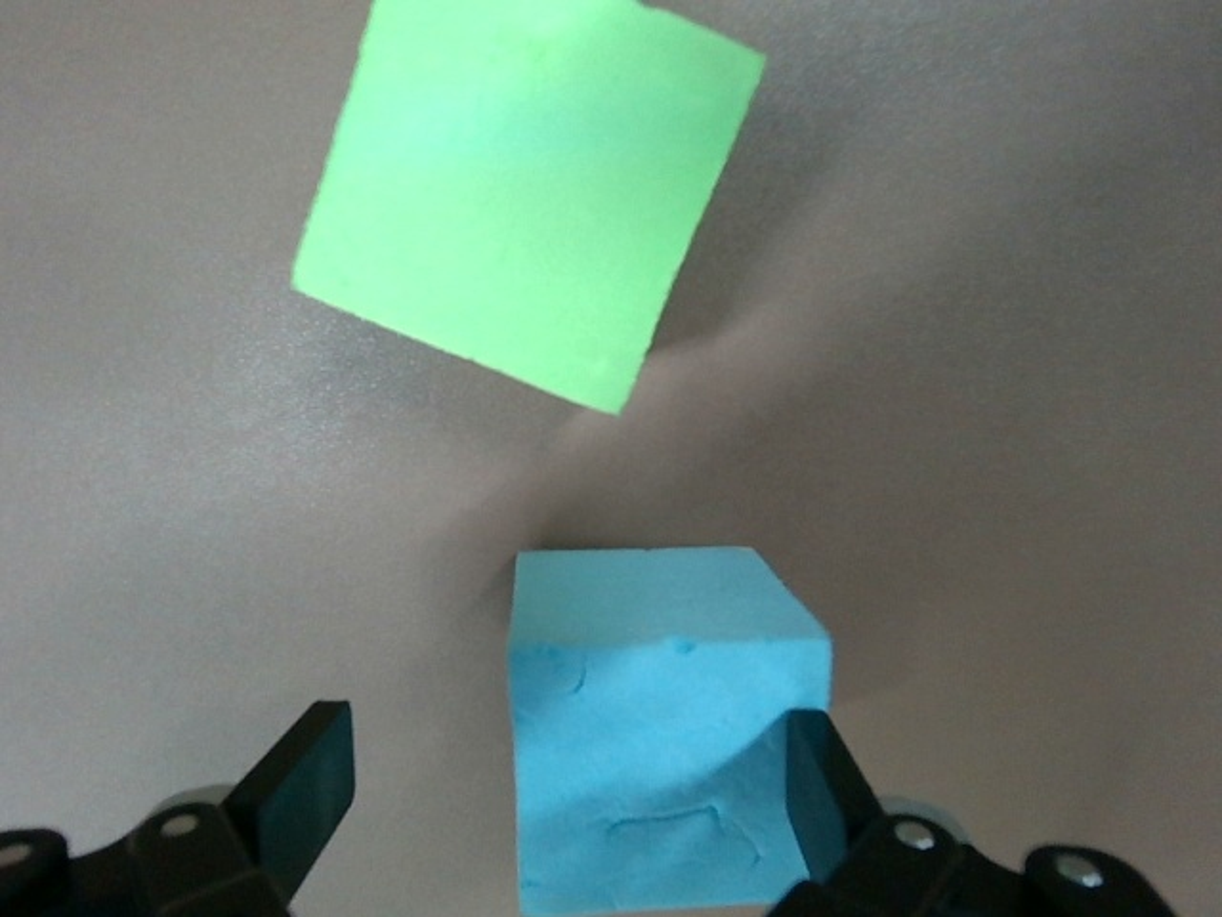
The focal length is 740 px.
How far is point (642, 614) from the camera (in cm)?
15.3
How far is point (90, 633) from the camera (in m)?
0.204
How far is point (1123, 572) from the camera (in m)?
0.197
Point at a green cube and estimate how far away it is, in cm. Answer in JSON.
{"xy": [524, 190], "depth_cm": 11.6}
